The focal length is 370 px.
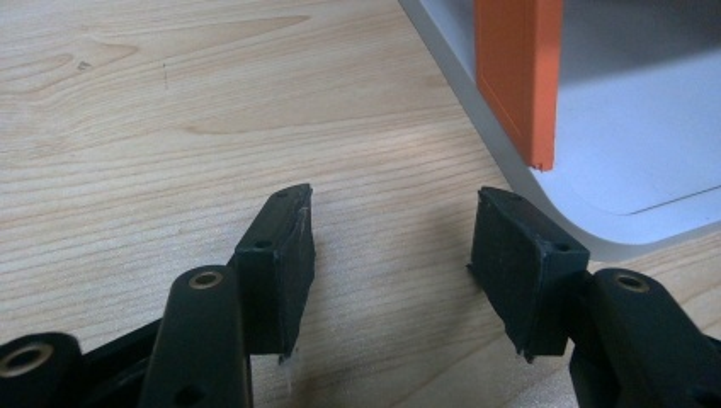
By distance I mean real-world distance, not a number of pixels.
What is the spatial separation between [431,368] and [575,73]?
119 mm

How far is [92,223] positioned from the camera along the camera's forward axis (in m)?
0.112

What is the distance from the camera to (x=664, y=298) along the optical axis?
0.061 meters

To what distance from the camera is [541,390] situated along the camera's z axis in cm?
9.2

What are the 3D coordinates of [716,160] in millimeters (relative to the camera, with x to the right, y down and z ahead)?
(116, -14, 119)

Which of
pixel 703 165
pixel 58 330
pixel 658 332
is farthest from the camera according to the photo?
pixel 703 165

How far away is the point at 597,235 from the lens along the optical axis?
0.101 m

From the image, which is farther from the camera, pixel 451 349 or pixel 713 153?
pixel 713 153

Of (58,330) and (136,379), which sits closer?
(136,379)

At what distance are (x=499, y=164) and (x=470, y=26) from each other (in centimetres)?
6.0

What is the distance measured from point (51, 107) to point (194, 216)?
7.6cm

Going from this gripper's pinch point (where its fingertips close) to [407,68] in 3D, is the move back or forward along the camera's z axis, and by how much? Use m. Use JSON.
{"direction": "forward", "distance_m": 0.035}

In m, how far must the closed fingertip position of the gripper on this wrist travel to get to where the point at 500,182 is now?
0.040

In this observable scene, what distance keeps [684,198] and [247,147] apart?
0.139m

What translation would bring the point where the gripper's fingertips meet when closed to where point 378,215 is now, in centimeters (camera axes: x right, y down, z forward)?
(-0.5, -0.3, 0.3)

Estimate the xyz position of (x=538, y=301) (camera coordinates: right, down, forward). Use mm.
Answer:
(35, 19, 70)

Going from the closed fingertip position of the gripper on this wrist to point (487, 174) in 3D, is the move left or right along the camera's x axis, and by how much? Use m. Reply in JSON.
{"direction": "right", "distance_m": 0.032}

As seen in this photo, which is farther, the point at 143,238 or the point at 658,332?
the point at 143,238

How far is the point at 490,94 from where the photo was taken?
11.9 cm

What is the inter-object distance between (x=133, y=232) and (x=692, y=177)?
0.571ft

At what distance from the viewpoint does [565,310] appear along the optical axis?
0.070m

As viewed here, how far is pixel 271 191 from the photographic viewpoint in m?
0.119

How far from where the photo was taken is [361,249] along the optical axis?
0.360 ft

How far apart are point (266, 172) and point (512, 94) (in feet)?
0.264

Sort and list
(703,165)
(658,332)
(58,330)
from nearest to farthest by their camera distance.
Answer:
1. (658,332)
2. (58,330)
3. (703,165)

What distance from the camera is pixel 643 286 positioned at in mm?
64

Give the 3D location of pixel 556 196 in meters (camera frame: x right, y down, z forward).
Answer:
(0.057, -0.002, 0.106)
